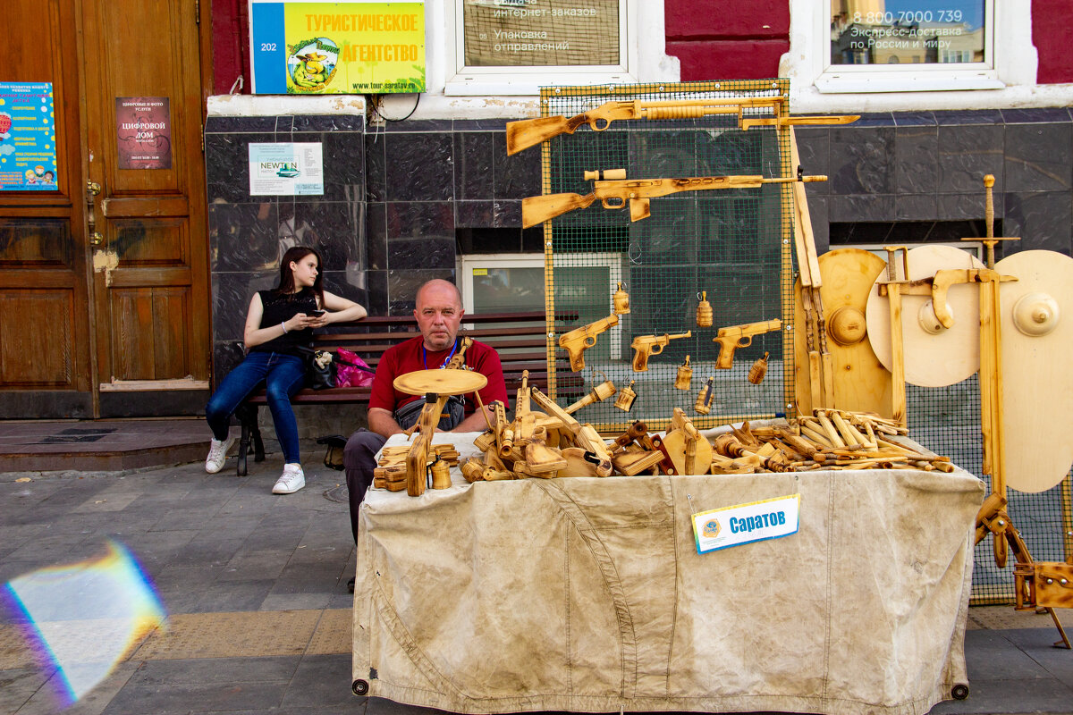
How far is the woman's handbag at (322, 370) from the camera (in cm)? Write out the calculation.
Edges: (321, 350), (321, 389)
Actual size ≈ 26.2 cm
Size in the image = 389 - 350 = 39 px
Focal length ≈ 900 px
Distance = focal length × actual size / size in the image = 900 × 26.2 / 39 = 604.6 cm
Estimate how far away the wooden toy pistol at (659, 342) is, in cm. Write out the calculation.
Edges: (632, 343), (690, 336)
Actual size ≈ 26.0 cm
Size in the image = √((690 - 632)² + (343 - 336)²) = 58 px
Distance = focal length × actual size / size in the image = 900 × 26.0 / 58 = 403.4 cm
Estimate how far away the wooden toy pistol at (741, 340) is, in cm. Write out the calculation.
Edges: (713, 339), (780, 328)
Actual size ≈ 30.0 cm
Size in the image = √((780 - 713)² + (339 - 328)²) = 68 px
Distance = focal length × actual size / size in the image = 900 × 30.0 / 68 = 397.1 cm
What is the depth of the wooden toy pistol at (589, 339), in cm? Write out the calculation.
Edges: (560, 346), (619, 317)
Actual size ≈ 28.6 cm
Size in the image = √((619 - 560)² + (346 - 317)²) = 66 px
Distance = focal length × actual size / size in the image = 900 × 28.6 / 66 = 390.0 cm
